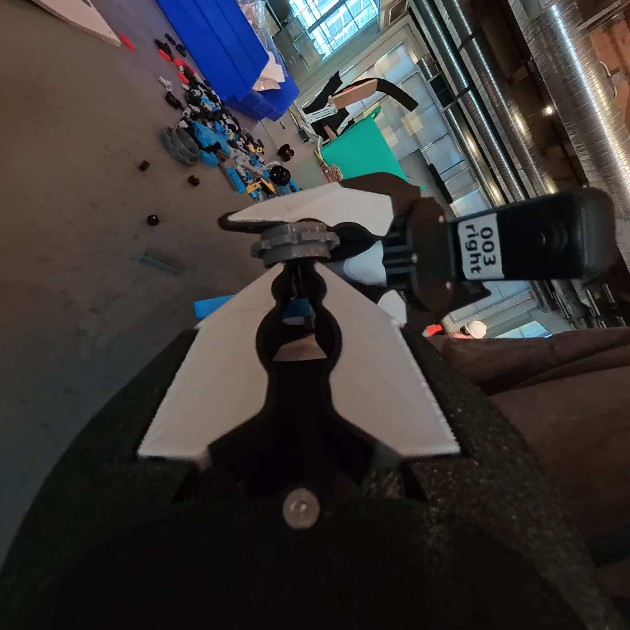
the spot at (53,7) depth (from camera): 23.0 centimetres
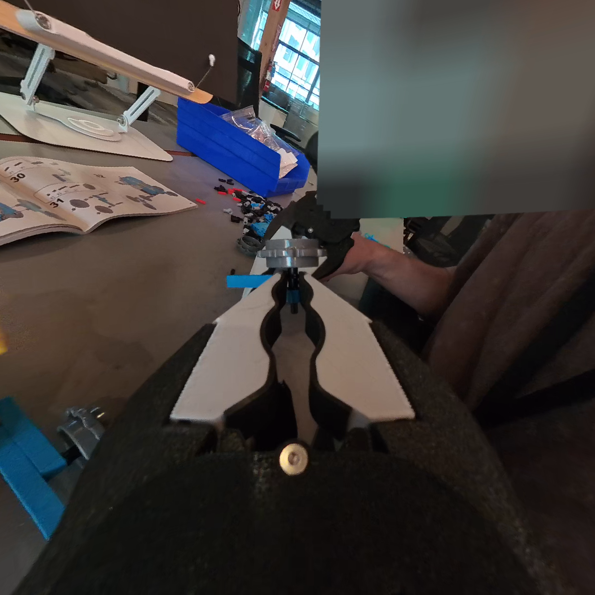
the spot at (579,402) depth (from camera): 15.6 centimetres
